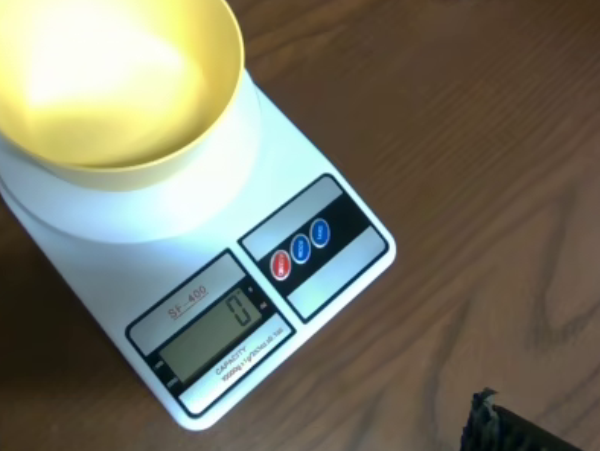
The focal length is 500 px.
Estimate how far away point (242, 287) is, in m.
0.253
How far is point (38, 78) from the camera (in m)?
0.245
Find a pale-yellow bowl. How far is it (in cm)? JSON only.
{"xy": [107, 60], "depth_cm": 26.2}
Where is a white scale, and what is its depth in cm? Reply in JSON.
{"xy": [218, 259], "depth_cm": 25.5}
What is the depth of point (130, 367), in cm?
25.3
